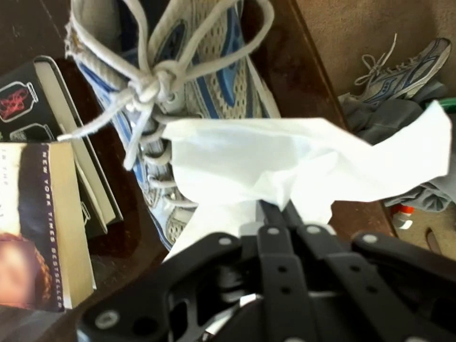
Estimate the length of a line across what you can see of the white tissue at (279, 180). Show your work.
True span ≈ 12.9 cm
Edges: (178, 188), (447, 169)
Span in pixels = √((447 − 178)² + (188 − 169)²) = 270 px
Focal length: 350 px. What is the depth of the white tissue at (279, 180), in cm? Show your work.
Depth = focal length × true span ÷ span in pixels = 350 × 12.9 ÷ 270 = 16.7 cm
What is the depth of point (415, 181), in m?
0.164
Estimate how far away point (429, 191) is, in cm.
82.7
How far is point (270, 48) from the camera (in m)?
0.237
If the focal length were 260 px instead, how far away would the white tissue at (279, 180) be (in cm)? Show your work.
Depth = focal length × true span ÷ span in pixels = 260 × 12.9 ÷ 270 = 12.4 cm
